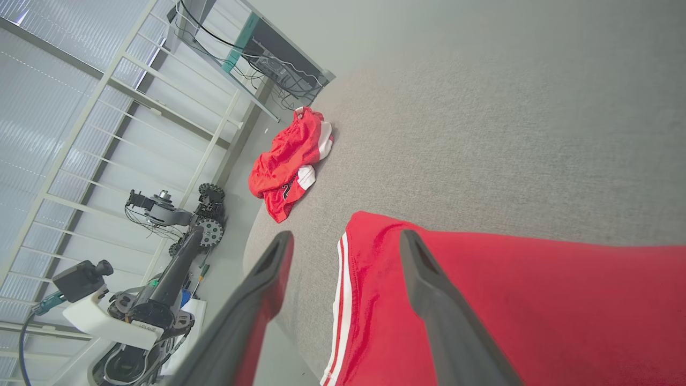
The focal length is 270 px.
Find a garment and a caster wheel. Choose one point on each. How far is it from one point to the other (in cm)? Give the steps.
Garment: pixel (282, 175), depth ≈ 46.6 cm
Caster wheel: pixel (213, 229), depth ≈ 167.4 cm
Gap in the image plane ≈ 75.9 cm
Depth gap = 167.4 - 46.6 = 120.8 cm
Distance = √(gap in the image plane² + depth gap²) = √(75.9² + 120.8²) = 142.7 cm
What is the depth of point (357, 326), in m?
0.223
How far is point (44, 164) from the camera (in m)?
1.616
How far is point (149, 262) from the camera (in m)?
1.970
